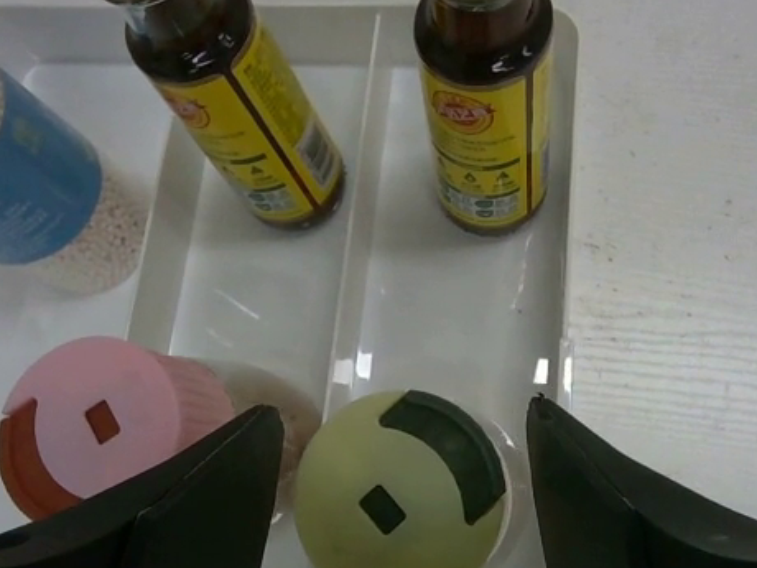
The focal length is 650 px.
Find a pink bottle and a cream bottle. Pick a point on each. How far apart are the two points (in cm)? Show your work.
Pink bottle: at (92, 423), depth ~ 15.0 cm
Cream bottle: at (402, 501), depth ~ 13.8 cm
Difference in the image plane ~ 7.4 cm
Depth difference = 15.0 - 13.8 = 1.2 cm
Straight-line distance = sqrt(difference in the image plane**2 + depth difference**2) = sqrt(7.4**2 + 1.2**2) = 7.5 cm
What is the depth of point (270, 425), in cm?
14.3
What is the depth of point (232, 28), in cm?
17.3
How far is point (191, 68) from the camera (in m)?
0.173
